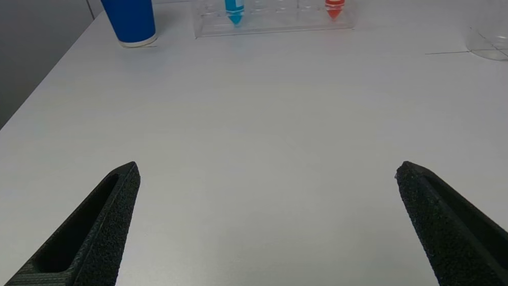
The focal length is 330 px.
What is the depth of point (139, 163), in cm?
31.0
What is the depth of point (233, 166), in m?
0.298
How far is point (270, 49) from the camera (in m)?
0.462
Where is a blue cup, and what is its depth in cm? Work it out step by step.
Pixel: (131, 16)
Endpoints: (111, 24), (154, 18)
Size in pixels = √((154 − 111)² + (24 − 18)²) = 43 px
Physical size ≈ 6.1 cm
Depth = focal length × physical size ÷ size in pixels = 330 × 6.1 ÷ 43 = 46.8 cm
